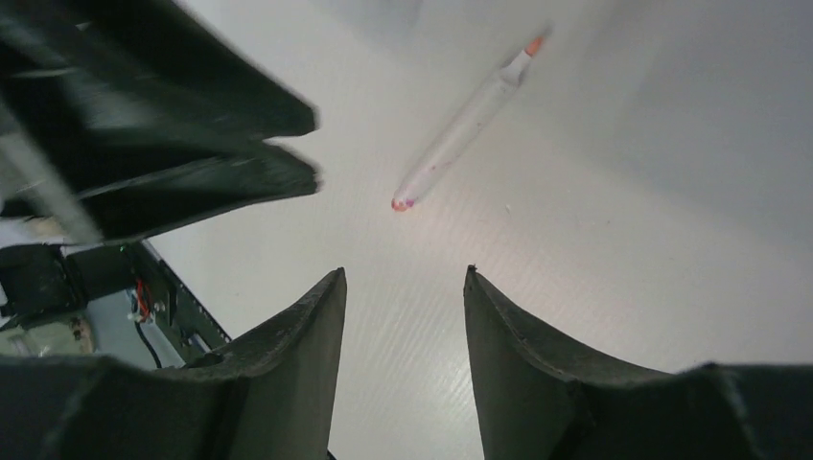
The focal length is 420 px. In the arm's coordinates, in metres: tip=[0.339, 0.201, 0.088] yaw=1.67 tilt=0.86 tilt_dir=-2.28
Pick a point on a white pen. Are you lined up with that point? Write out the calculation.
White pen: at (481, 107)
Spot straight below the gripper: (499, 228)
Error right in the picture: about -0.012 m
Error up in the picture: about 0.058 m
Picture right, in the arm's axes = (cos(yaw), sin(yaw)) = (cos(1.67), sin(1.67)) = (-0.099, 0.995)
Picture up, in the arm's axes = (-sin(yaw), cos(yaw)) = (-0.995, -0.099)
Move = error right * picture right + error up * picture up = -0.012 * (-0.099, 0.995) + 0.058 * (-0.995, -0.099) = (-0.057, -0.018) m
Target = tip + move = (0.339, 0.201) + (-0.057, -0.018) = (0.282, 0.183) m
Length of the move = sqrt((-0.057)^2 + (-0.018)^2) = 0.060 m
Lined up (within 0.02 m)? 0.060 >= 0.02, so no
